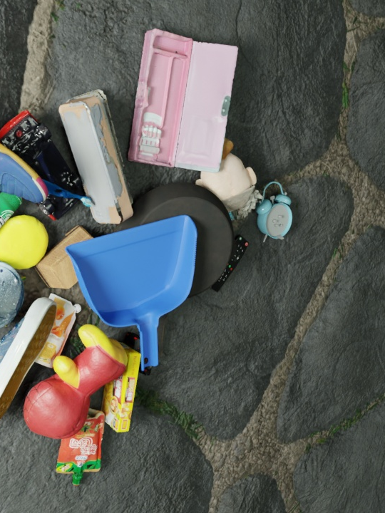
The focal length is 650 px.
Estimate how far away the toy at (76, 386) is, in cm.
114.7
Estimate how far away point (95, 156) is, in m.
1.057
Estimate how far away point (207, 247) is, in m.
1.204
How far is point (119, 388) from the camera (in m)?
1.211
